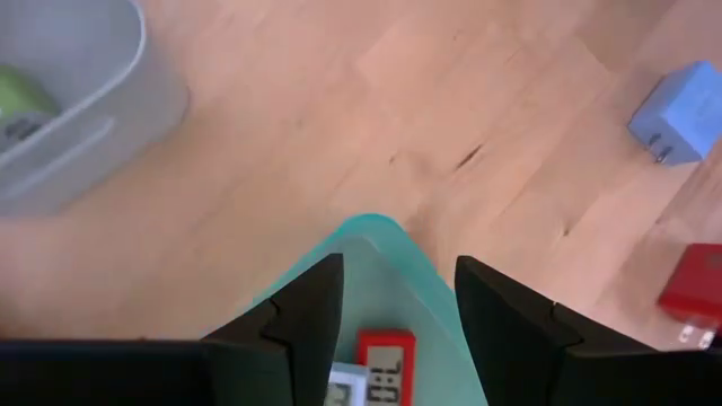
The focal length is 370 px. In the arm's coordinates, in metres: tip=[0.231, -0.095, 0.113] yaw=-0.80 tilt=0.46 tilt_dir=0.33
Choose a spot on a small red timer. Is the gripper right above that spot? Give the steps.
Small red timer: at (382, 363)
Going straight down, the gripper lands at: (340, 250)
Offset right in the picture ~ 0.024 m
Offset up in the picture ~ -0.068 m
Picture right, in the arm's axes = (cos(yaw), sin(yaw)) = (cos(-0.80), sin(-0.80)) = (0.697, -0.717)
Picture up, in the arm's axes = (-sin(yaw), cos(yaw)) = (0.717, 0.697)
Move = offset right * picture right + offset up * picture up = 0.024 * (0.697, -0.717) + (-0.068) * (0.717, 0.697) = (-0.032, -0.065) m
Goal = tip + move = (0.231, -0.095) + (-0.032, -0.065) = (0.199, -0.160) m
Length of the move = sqrt((-0.032)**2 + (-0.065)**2) = 0.072 m
Lined up (within 0.02 m)? 0.072 >= 0.02, so no
